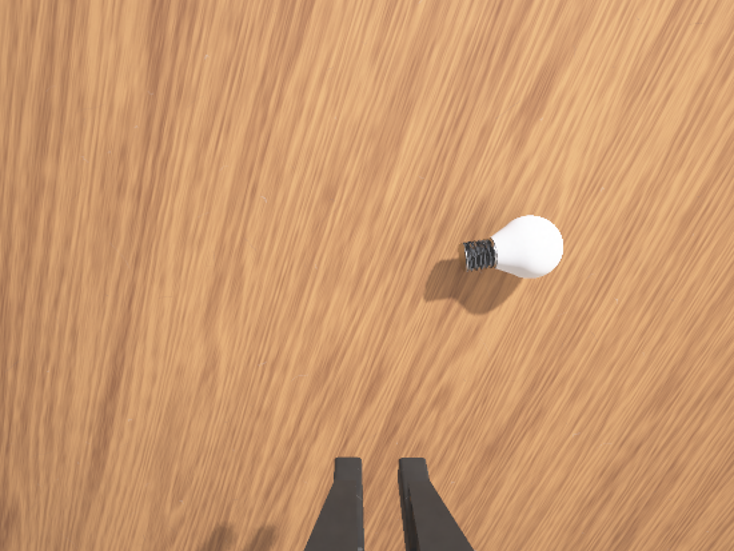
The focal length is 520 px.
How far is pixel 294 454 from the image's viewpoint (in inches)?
9.70

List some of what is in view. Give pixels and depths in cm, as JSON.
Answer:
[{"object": "bulb", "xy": [517, 248], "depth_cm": 19.2}]

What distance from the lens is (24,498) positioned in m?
0.24

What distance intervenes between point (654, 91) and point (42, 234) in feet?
0.78

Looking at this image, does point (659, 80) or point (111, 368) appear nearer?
point (659, 80)

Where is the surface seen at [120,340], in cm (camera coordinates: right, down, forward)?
(-10.3, 2.7, 21.2)

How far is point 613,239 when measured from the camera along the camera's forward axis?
21.9 centimetres

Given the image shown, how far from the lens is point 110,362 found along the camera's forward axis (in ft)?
0.71

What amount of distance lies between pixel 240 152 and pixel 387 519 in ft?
0.65

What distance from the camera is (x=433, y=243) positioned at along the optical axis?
0.689 ft

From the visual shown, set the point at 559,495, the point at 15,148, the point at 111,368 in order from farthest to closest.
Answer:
the point at 559,495 > the point at 111,368 > the point at 15,148

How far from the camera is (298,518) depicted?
0.864 ft

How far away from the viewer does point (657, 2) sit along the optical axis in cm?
18.2

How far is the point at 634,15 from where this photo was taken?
0.18 metres

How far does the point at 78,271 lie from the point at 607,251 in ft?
0.71

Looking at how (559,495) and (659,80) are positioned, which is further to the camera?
(559,495)

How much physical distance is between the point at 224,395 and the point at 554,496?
180mm

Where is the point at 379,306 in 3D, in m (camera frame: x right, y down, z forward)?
(0.005, 0.013, 0.219)
